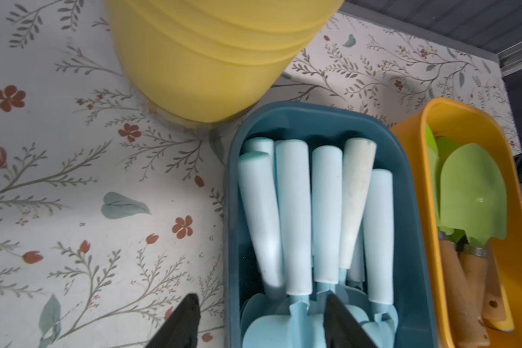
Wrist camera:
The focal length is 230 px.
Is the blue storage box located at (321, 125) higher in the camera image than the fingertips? yes
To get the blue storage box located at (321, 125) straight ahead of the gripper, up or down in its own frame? up
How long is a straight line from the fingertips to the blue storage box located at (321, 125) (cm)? 14.2 cm
